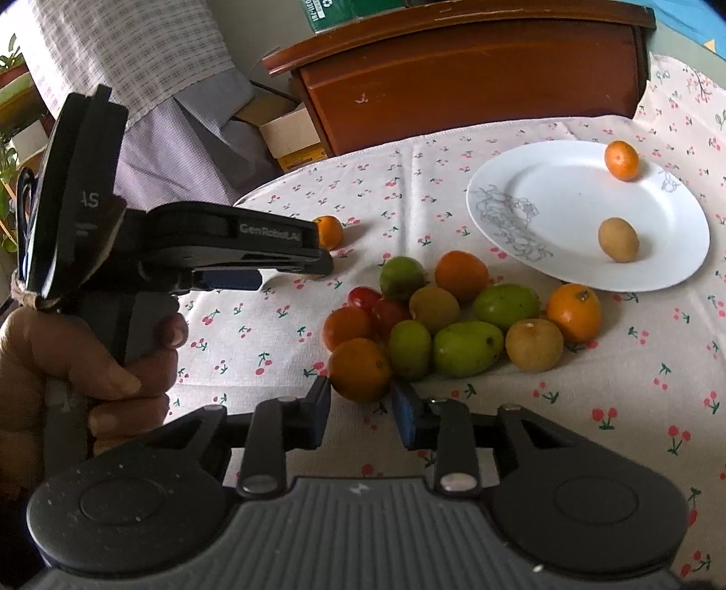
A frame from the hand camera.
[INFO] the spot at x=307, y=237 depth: 17 centimeters
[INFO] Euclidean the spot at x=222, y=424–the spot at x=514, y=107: 43 centimeters
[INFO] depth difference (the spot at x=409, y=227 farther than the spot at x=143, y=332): 13 centimeters
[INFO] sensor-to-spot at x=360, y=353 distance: 14 centimeters
